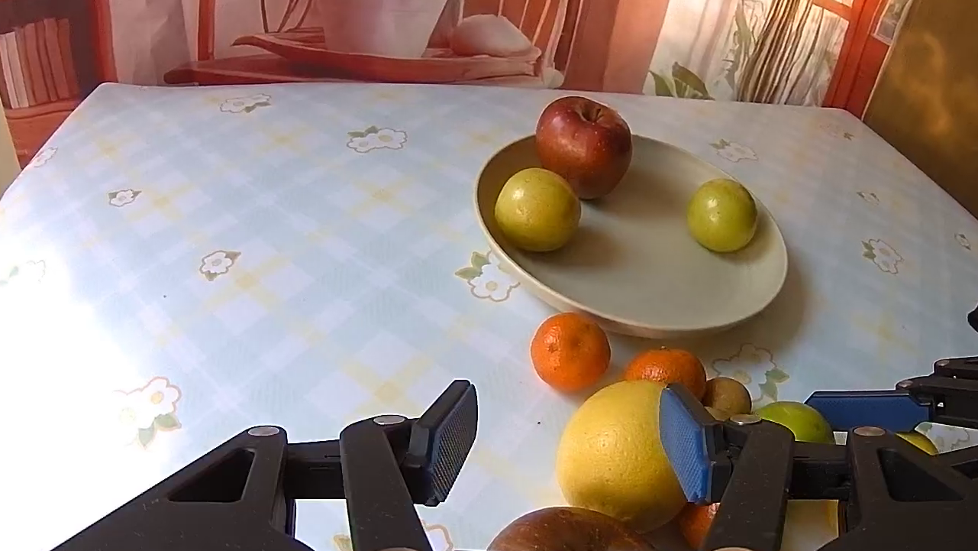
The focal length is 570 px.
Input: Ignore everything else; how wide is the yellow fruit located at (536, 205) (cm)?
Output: 5 cm.
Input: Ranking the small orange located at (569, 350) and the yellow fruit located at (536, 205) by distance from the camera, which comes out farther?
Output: The yellow fruit.
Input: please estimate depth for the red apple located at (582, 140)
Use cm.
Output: 35 cm.
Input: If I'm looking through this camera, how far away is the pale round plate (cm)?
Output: 34 cm.
